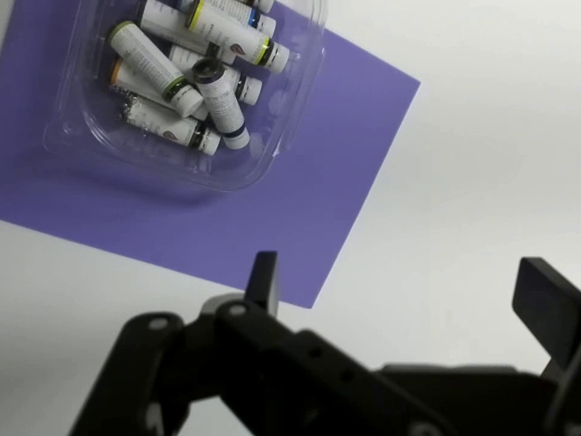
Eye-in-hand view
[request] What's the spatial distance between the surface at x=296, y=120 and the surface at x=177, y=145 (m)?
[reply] approximately 0.108 metres
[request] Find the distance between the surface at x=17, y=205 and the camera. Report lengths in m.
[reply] approximately 0.393 metres
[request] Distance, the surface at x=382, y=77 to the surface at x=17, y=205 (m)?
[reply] approximately 0.342 metres
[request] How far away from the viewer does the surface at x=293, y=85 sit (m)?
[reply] approximately 0.396 metres
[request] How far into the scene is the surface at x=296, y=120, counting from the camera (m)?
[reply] approximately 0.411 metres
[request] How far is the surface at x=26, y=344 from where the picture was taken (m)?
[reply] approximately 0.438 metres
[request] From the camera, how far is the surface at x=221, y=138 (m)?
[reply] approximately 0.400 metres
